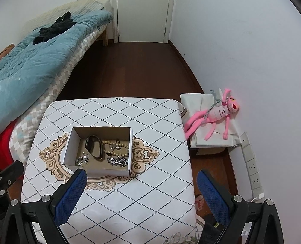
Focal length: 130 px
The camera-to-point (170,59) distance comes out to 1665mm.
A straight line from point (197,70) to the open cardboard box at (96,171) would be 1300mm long.
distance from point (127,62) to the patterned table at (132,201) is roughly 1534mm
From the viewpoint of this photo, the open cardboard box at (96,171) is 293mm away.
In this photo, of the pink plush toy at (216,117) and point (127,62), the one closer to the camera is the pink plush toy at (216,117).
